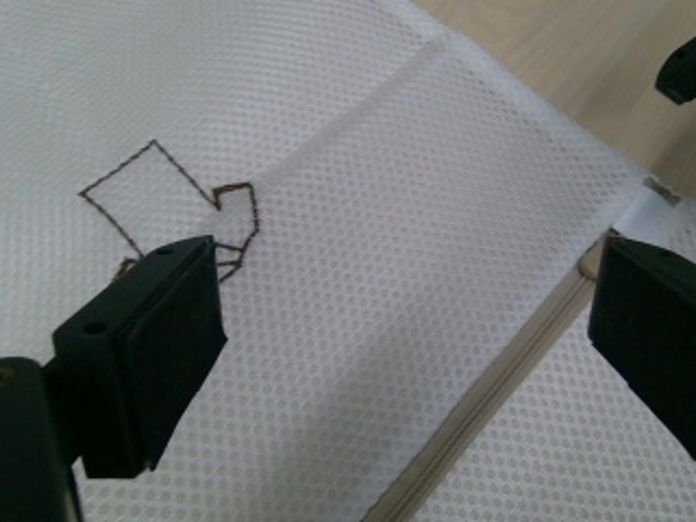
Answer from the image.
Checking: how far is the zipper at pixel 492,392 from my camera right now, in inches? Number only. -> 6
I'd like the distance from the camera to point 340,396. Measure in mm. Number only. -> 162
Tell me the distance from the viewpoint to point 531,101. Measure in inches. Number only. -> 8
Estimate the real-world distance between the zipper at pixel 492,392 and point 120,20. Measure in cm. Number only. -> 22
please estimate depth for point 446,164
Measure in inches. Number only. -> 8
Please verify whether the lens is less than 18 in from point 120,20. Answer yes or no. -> yes
